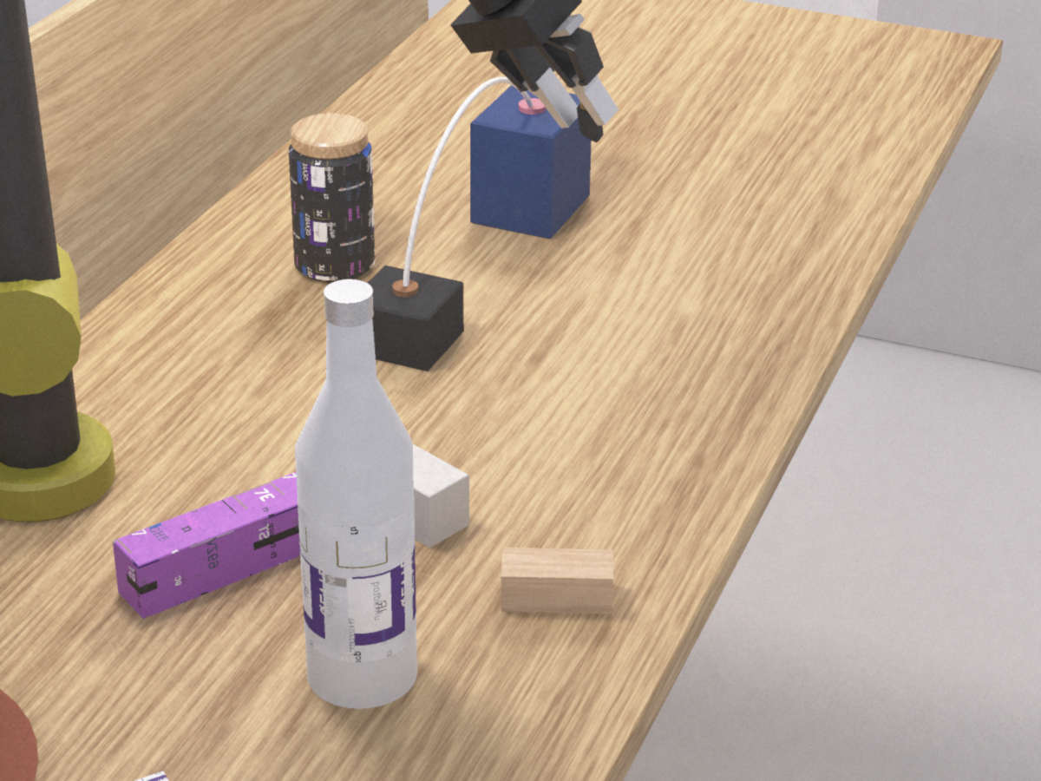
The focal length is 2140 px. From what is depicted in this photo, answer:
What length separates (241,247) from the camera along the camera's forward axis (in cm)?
200.7

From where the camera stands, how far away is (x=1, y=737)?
4.576 feet

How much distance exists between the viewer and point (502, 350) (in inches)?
72.86

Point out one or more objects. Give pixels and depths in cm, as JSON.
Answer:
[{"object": "jar", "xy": [331, 197], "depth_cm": 189.8}, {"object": "box", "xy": [208, 547], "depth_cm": 153.1}]

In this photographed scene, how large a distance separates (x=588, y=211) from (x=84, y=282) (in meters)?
0.494

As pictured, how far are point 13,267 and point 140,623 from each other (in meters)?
0.271

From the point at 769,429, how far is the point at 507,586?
12.81 inches

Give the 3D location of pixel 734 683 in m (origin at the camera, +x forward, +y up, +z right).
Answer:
(2.729, -0.374, 0.273)

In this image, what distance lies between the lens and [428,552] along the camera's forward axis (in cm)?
159.7

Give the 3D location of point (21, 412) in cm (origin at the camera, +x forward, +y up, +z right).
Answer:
(159.7, -1.7, -37.3)

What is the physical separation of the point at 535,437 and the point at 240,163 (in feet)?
2.411

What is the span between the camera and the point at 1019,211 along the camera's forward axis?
3269 millimetres

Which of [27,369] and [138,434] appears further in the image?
[138,434]

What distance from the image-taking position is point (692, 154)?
86.26 inches

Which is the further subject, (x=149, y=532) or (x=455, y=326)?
(x=455, y=326)

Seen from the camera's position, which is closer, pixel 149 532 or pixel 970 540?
pixel 149 532

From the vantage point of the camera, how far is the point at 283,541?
61.91 inches

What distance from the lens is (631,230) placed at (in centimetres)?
204.5
